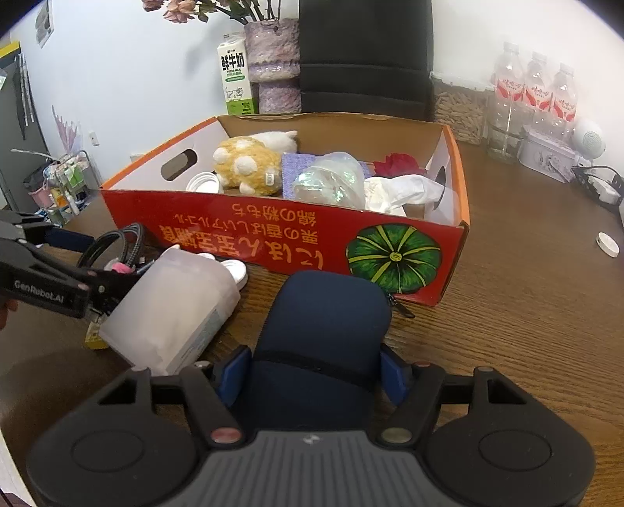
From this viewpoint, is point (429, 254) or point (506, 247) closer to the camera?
point (429, 254)

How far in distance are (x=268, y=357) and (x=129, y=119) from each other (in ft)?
4.35

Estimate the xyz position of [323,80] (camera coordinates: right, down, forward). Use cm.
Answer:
(2.1, -39.3, 47.0)

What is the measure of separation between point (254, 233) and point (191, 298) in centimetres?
6.4

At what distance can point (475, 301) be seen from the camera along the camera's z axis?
0.20m

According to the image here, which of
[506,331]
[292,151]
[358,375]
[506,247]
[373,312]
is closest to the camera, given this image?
[358,375]

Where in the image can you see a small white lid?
(608, 243)

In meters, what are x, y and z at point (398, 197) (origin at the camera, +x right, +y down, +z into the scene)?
(0.074, -0.073, 0.237)

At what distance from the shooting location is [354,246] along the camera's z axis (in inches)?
6.95

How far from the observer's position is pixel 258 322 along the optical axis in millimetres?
196

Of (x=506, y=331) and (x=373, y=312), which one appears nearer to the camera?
(x=373, y=312)

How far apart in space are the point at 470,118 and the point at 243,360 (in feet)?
1.74

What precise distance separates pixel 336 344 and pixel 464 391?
6.3 cm

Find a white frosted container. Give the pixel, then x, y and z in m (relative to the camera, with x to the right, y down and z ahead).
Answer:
(171, 312), at (-0.084, 0.018, 0.158)

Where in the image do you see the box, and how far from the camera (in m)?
(296,234), 0.185 m

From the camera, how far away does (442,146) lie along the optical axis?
0.900ft

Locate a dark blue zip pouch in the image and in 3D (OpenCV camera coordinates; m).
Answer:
[323, 312], at (0.005, 0.015, 0.141)

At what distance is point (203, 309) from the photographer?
0.534 feet

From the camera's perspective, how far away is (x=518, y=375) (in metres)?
0.15

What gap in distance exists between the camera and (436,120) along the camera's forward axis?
439 millimetres

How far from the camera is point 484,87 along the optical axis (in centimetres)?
34.6
